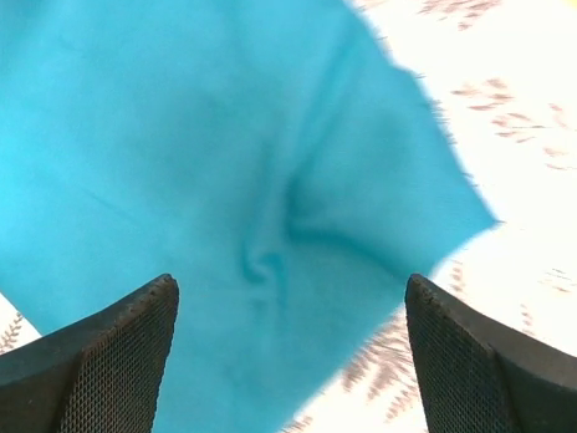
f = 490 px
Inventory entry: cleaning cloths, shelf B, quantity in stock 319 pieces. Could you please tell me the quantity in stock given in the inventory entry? 319 pieces
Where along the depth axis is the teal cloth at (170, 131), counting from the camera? around 23.0 cm
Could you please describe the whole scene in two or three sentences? A creased blue-green cloth lies across a whitish surface printed with a brownish pattern. Two black, ridged gripper fingers reach in from the lower left and lower right corners. The view is rather soft and brightly lit, with a small patch of yellow at the top right corner.
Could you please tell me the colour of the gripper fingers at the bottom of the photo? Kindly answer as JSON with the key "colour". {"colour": "black"}
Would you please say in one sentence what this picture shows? The picture shows a rumpled teal cloth on a pale patterned surface, with two dark gripper fingers at the lower edge.
